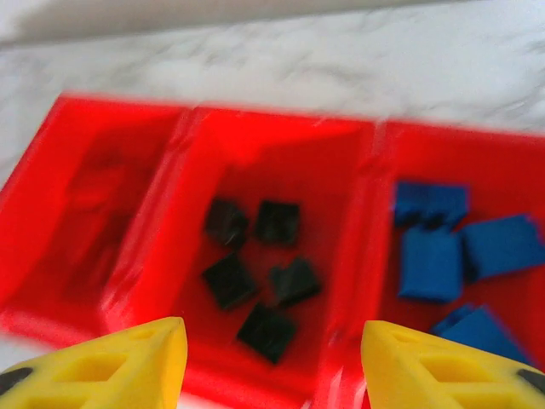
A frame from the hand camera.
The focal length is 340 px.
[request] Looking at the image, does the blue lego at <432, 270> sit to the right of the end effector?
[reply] yes
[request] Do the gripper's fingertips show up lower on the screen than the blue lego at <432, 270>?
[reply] yes
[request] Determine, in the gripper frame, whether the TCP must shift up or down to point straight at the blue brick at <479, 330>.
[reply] down
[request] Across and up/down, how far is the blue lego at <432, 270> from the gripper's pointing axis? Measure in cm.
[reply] right 9.3cm / down 4.5cm
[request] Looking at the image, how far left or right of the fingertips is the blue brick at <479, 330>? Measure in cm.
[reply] right 11.2cm
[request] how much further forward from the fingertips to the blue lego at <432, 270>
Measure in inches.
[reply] 3.7in
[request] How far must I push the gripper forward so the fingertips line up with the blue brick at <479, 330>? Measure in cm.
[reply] 6.9cm
